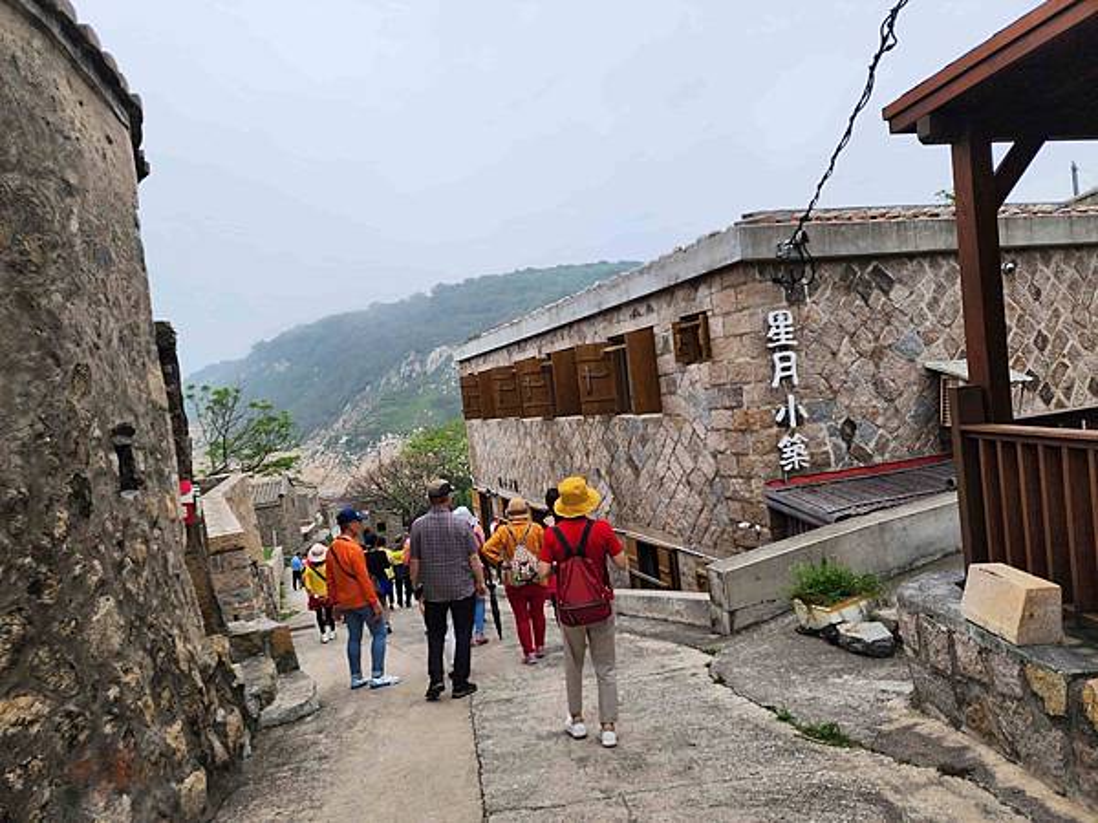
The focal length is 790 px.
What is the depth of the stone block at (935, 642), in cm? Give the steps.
Edges: (934, 621), (938, 670)
True span ≈ 23.9 cm
Apparent span = √((938 - 934)² + (670 - 621)²) = 49 px
Depth = focal length × true span / apparent span = 790 × 23.9 / 49 = 385.3 cm
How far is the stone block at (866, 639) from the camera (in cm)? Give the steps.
Edges: (837, 639), (895, 639)
True span ≈ 37.9 cm
Apparent span = 895 - 837 = 58 px
Depth = focal length × true span / apparent span = 790 × 37.9 / 58 = 516.2 cm
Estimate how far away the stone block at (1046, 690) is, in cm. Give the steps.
Edges: (1028, 664), (1062, 716)
True span ≈ 24.4 cm
Apparent span = √((1062 - 1028)² + (716 - 664)²) = 62 px
Depth = focal length × true span / apparent span = 790 × 24.4 / 62 = 310.9 cm
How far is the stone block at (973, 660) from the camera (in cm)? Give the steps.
Edges: (967, 634), (973, 679)
True span ≈ 20.6 cm
Apparent span = √((973 - 967)² + (679 - 634)²) = 45 px
Depth = focal length × true span / apparent span = 790 × 20.6 / 45 = 361.6 cm
